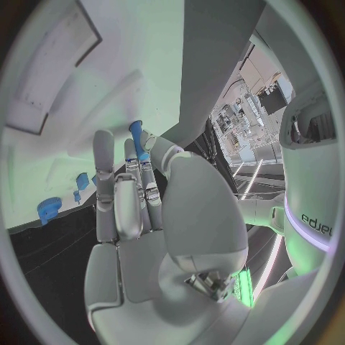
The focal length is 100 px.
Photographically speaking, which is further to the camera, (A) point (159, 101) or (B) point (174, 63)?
(A) point (159, 101)

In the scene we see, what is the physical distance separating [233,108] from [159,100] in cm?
373.2

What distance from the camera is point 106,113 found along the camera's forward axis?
8.2cm

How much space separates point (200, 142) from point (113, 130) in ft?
2.225

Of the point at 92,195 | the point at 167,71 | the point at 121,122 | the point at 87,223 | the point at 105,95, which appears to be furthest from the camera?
the point at 87,223

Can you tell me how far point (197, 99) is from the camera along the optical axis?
186 millimetres

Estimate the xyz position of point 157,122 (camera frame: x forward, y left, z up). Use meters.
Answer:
(0.173, 0.023, 0.075)

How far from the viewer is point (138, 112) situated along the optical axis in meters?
0.118

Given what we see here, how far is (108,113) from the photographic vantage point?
85mm

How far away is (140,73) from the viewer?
72mm

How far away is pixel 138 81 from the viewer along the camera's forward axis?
80mm

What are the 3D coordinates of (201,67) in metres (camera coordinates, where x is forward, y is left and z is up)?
(0.107, -0.048, 0.123)

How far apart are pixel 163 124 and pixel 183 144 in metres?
0.335

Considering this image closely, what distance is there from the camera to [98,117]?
0.078 m

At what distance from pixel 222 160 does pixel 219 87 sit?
1.459m

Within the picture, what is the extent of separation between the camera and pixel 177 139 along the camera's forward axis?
0.364 metres
